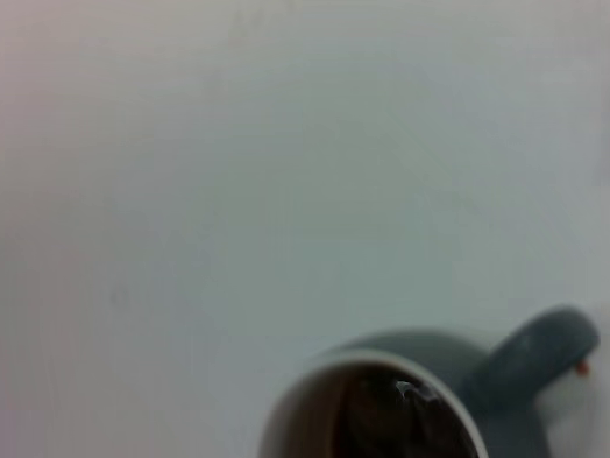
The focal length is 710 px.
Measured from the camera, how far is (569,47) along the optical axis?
0.285 metres

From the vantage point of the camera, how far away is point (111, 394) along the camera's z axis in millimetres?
362

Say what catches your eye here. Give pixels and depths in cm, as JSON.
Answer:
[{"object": "pale table", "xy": [220, 160], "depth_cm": 34.9}, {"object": "grey cup", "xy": [402, 439], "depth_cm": 28.5}, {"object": "single handle", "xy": [537, 353], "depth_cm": 21.6}]

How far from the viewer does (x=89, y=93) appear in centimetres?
39.1

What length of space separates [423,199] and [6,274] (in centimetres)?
24.4

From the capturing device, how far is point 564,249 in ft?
0.905

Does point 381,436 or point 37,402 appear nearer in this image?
point 381,436

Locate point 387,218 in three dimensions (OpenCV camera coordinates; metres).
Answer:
(0.036, -0.005, 0.308)

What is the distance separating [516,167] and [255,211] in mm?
120

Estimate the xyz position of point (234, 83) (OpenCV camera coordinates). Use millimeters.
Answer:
(-35, -72, 351)

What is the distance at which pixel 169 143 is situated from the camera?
364mm

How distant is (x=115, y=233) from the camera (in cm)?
37.3

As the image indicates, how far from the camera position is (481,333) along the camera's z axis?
0.937 feet

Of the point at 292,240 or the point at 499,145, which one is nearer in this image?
the point at 499,145

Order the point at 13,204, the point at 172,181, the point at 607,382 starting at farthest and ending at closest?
1. the point at 13,204
2. the point at 172,181
3. the point at 607,382

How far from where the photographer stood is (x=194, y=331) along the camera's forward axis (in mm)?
345

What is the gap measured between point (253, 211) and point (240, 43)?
85 millimetres

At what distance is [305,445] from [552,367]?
0.094m
